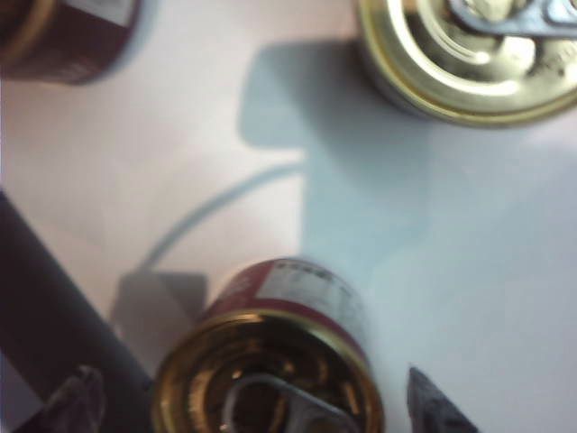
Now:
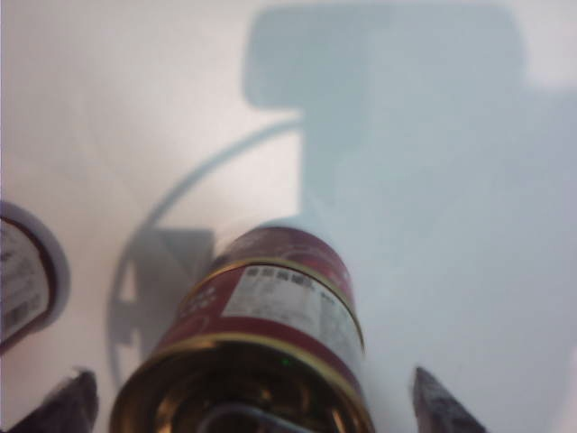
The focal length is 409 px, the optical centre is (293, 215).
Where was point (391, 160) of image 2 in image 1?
out of view
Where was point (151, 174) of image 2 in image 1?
out of view
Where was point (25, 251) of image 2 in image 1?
out of view
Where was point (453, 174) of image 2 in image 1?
out of view
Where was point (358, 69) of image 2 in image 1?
out of view
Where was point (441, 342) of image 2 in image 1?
out of view
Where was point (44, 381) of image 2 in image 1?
[99, 169]
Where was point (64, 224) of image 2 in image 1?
out of view
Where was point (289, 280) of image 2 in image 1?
moved
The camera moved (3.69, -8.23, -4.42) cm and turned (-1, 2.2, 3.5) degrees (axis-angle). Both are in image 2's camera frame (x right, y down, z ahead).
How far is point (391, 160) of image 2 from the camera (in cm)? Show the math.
Same point in image 1: out of view, so can't triangulate
Estimated depth ≈ 13.5 cm
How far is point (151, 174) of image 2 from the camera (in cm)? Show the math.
Same point in image 1: out of view, so can't triangulate
Estimated depth ≈ 14.3 cm
